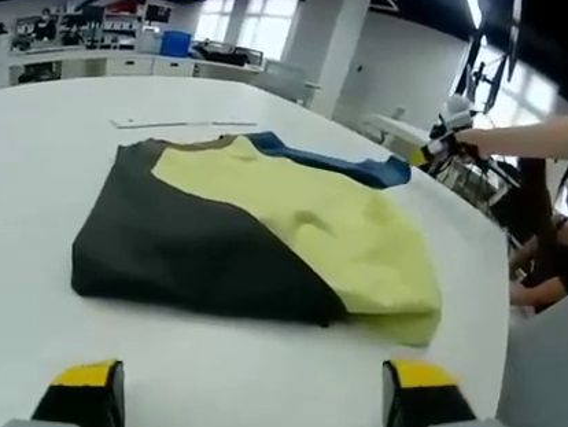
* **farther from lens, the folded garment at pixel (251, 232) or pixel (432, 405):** the folded garment at pixel (251, 232)
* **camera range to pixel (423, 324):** 18.8 centimeters
